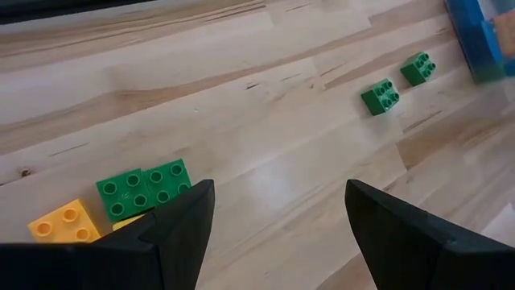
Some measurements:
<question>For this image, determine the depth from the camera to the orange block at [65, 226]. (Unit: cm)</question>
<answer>17.8 centimeters</answer>
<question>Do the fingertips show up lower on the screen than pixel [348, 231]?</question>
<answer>no</answer>
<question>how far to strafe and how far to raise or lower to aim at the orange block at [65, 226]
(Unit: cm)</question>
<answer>left: 14.4 centimeters, then down: 5.7 centimeters</answer>
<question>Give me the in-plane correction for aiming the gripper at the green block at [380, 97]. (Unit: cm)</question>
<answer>right: 13.4 centimeters, then up: 0.5 centimeters</answer>
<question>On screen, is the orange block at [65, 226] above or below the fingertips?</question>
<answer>below</answer>
